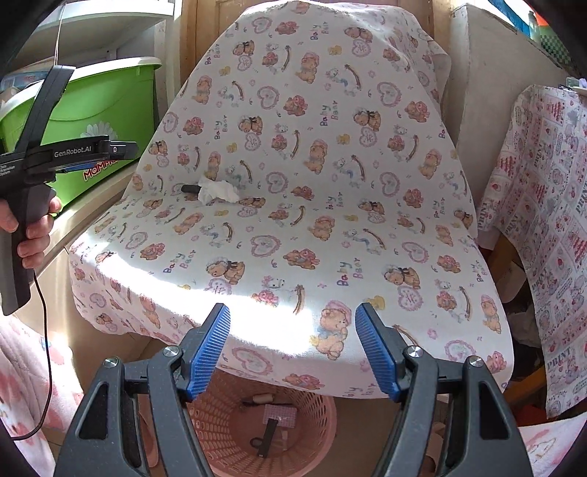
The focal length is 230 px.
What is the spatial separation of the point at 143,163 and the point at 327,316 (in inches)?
15.18

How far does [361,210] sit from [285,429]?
1.575ft

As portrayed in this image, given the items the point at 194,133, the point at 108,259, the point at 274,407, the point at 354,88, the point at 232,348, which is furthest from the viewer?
the point at 274,407

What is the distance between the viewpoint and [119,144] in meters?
0.146

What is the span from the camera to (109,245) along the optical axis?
226mm

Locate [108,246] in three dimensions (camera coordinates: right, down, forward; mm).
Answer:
(-244, -1, 223)

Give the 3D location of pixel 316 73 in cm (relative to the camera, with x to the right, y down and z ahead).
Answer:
(3.0, -23.4, 23.6)

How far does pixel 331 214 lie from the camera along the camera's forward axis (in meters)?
0.283

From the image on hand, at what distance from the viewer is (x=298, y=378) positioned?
153 mm

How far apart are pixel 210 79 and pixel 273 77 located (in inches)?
4.13

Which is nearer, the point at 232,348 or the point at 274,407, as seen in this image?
the point at 232,348

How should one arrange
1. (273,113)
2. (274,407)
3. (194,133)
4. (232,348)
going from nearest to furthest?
(232,348) < (273,113) < (194,133) < (274,407)

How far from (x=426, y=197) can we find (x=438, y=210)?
2.9cm

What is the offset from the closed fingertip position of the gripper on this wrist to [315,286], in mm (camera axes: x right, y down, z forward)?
(18, -4, 59)

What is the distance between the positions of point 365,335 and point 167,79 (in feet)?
2.203

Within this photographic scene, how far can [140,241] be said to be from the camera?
0.770ft

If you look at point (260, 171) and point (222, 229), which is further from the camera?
point (260, 171)

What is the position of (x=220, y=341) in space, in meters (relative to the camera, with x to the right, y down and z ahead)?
(-0.035, 0.045, 0.097)

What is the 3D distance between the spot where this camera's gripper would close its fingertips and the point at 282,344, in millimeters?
39

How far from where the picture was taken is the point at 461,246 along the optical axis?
23.8 cm

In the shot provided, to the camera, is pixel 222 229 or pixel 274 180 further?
pixel 274 180

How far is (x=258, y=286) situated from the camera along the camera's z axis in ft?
0.622

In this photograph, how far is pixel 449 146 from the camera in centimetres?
23.5

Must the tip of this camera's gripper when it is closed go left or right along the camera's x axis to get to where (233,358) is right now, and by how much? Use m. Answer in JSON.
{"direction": "left", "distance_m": 0.050}

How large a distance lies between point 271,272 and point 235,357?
8.2cm

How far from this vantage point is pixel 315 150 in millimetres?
292

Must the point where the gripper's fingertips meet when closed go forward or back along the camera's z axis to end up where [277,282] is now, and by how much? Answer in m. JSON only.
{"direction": "forward", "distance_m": 0.064}
